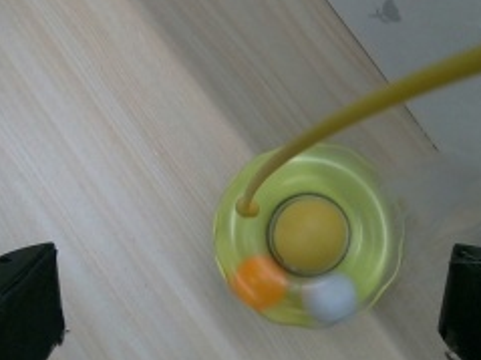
The white ball near (331,300) width?
Answer:
Around 2.4 cm across.
What's the actual width across the orange ball near (258,280)?
Answer:
Close to 2.4 cm.
what is distance of the orange ball near (258,280) to the camera
Answer:
Maybe 19.9 cm.
At what distance from the camera does the white ball near (331,300) appear?
Answer:
Roughly 19.5 cm.
